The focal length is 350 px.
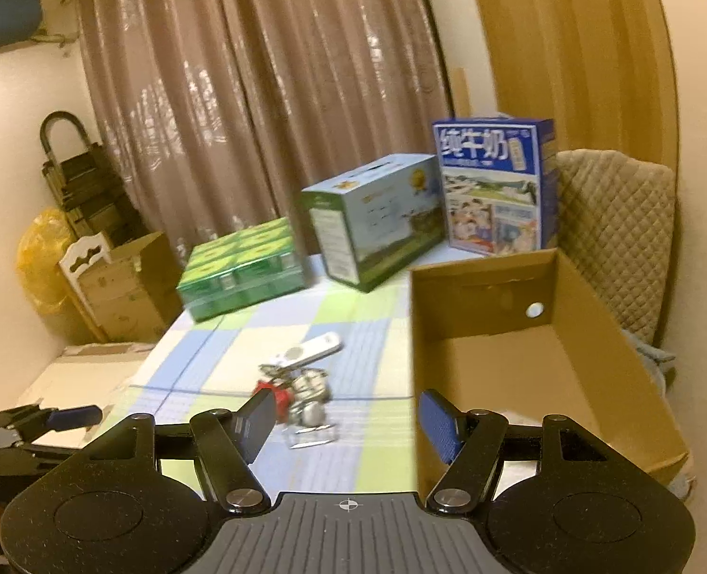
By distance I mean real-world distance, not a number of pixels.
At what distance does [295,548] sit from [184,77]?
75.42 inches

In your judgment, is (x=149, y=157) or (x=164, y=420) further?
(x=149, y=157)

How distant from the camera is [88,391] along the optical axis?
1.038 metres

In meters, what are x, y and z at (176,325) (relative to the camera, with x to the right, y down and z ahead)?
(-0.405, 0.083, 0.741)

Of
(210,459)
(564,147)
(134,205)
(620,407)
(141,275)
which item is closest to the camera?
(210,459)

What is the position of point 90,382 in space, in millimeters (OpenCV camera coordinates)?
(-1045, 361, 1085)

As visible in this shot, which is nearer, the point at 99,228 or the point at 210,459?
the point at 210,459

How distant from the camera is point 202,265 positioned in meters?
0.744

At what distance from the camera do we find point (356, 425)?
0.422 metres

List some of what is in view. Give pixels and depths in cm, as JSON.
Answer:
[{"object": "cardboard box", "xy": [448, 315], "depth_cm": 49.2}]

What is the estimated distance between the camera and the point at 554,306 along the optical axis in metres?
0.462

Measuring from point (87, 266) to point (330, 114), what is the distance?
1317 mm

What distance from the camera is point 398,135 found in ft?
4.620

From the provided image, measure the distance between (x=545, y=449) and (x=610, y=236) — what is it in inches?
31.46

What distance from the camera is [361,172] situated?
2.260 ft

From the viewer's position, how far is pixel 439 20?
102.9 cm

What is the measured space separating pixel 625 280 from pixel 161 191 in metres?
2.082

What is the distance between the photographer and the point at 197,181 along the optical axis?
1.673 m
